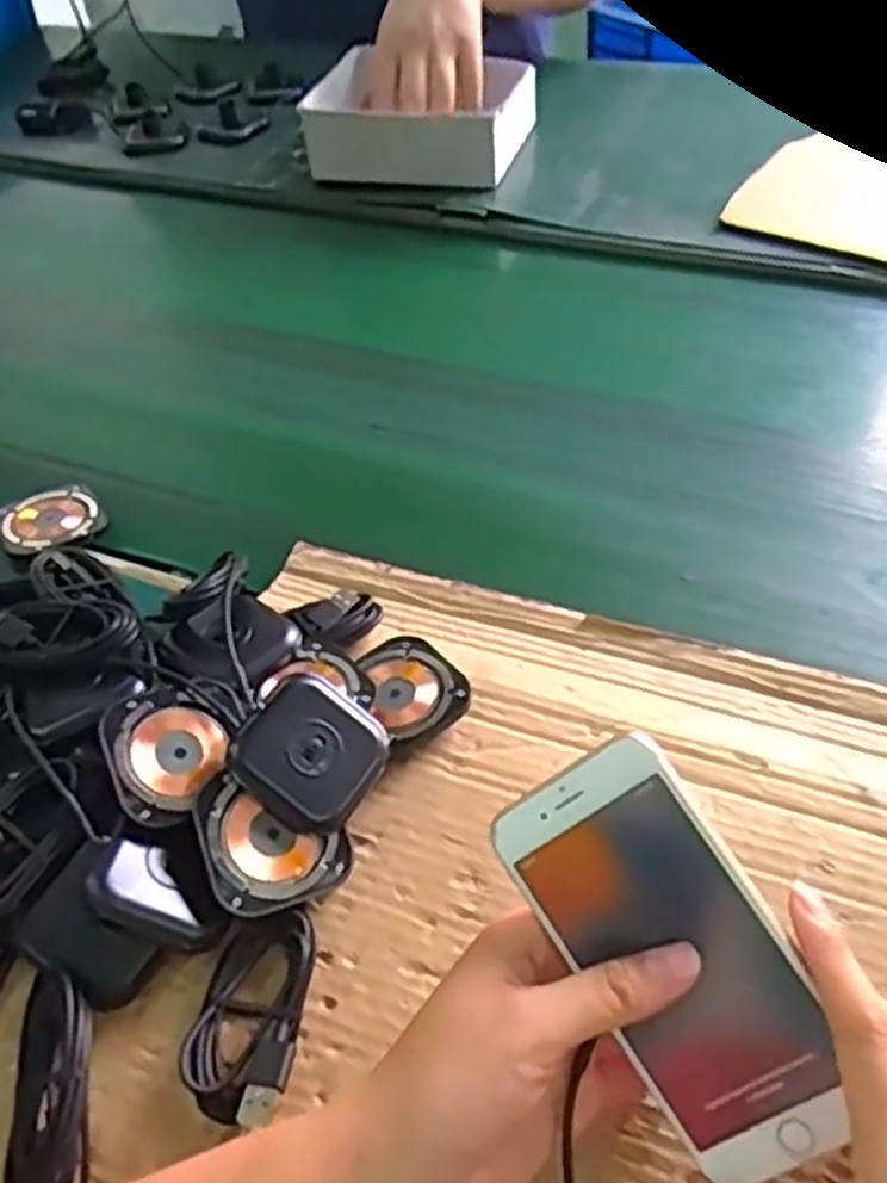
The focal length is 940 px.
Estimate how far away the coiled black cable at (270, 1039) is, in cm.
35.8
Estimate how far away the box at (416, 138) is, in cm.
81.9
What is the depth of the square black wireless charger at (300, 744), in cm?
40.0
